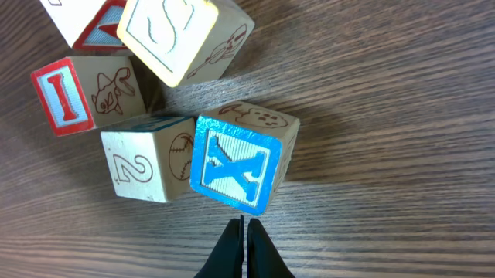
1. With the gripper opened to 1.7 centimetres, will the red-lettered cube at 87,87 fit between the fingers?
No.
